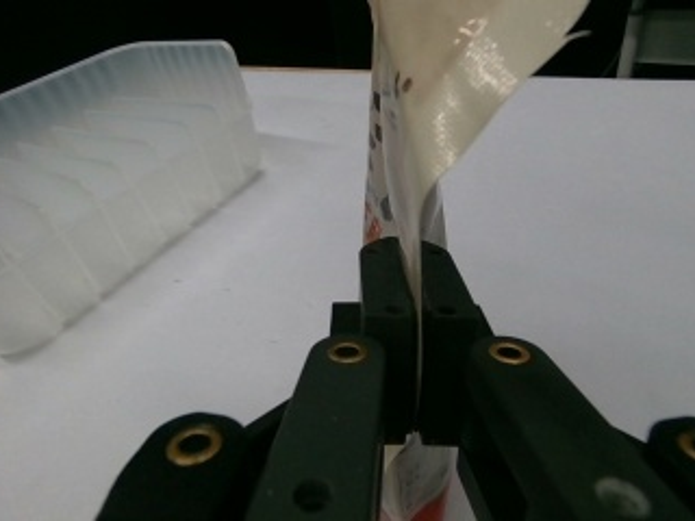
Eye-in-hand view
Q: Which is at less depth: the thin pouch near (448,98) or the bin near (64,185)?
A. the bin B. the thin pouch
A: B
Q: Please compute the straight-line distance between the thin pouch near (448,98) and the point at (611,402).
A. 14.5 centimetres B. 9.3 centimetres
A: A
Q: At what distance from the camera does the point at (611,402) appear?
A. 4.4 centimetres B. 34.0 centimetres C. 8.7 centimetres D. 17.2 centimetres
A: D
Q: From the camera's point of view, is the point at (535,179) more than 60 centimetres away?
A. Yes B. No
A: B
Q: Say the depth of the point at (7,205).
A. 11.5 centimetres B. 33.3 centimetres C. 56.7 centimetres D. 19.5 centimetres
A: B
